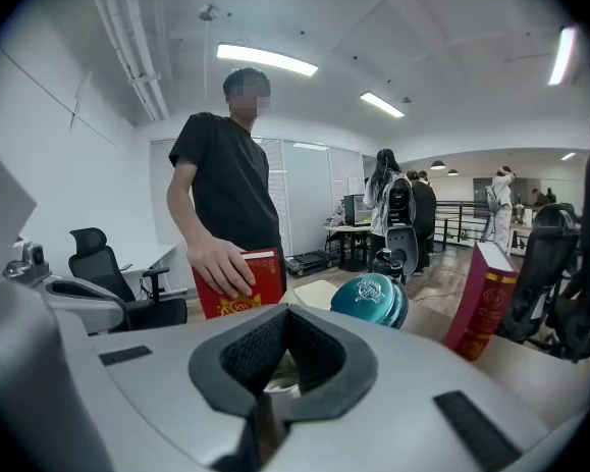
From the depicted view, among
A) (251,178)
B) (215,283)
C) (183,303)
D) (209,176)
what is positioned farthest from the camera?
(183,303)

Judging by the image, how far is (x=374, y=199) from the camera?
4.720ft

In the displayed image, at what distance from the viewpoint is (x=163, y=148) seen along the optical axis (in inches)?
66.30

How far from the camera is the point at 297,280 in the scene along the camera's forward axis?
2327mm

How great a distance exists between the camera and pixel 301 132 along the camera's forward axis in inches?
107.54

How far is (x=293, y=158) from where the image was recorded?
8.930 feet

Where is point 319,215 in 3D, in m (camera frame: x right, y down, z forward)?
(0.500, -0.415, 3.104)

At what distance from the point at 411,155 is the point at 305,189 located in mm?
3305

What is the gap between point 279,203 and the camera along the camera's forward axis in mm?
2683

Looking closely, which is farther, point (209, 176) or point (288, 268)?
point (288, 268)

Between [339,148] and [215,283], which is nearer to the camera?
[215,283]

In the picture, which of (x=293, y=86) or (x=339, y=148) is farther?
(x=339, y=148)

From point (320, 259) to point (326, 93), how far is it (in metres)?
3.394

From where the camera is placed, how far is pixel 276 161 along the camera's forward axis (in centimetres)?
256.9

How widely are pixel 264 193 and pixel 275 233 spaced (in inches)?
7.24

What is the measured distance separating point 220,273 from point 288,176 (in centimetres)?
271.9

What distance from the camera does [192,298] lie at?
1894mm

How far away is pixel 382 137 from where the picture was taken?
3.889 m

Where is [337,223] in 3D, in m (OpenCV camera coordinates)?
(0.695, -0.197, 2.451)

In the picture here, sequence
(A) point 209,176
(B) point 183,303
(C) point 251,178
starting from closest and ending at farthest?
(A) point 209,176
(C) point 251,178
(B) point 183,303

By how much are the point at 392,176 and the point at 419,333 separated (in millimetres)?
1316

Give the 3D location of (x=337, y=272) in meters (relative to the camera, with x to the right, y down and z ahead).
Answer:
(0.703, 0.605, 2.464)

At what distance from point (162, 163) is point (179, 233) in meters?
1.106
